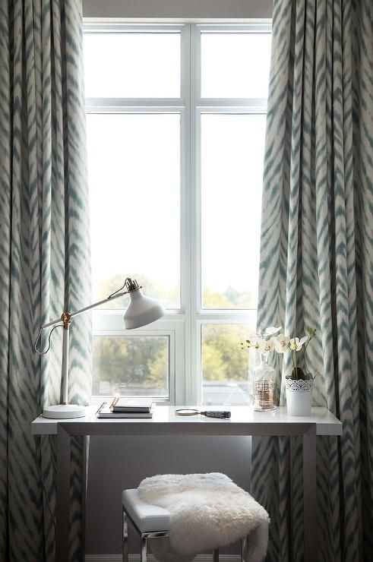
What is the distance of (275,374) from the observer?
2.59 meters

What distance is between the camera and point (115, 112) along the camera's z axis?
2793 millimetres

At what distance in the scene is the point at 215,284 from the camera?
9.22 ft

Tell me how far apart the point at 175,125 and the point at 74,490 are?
1756 millimetres

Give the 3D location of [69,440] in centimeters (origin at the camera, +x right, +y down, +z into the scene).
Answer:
(-46, 62, 228)

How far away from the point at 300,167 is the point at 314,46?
0.55 m

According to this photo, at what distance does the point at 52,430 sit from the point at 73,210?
3.12ft

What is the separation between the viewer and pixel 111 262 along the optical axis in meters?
2.80

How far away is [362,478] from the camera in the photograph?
8.62 ft

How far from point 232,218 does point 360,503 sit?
1.42 m

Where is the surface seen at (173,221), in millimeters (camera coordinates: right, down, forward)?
(-62, -288, 2811)

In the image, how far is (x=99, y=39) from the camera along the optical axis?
9.21 feet

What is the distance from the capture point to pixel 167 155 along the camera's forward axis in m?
2.81

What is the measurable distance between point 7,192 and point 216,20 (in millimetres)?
1265

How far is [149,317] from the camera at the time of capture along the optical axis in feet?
7.59

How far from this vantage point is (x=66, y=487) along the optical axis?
230cm

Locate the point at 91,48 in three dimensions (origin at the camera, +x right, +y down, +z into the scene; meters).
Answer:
(-0.46, -1.12, 2.80)

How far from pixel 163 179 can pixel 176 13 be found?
771mm
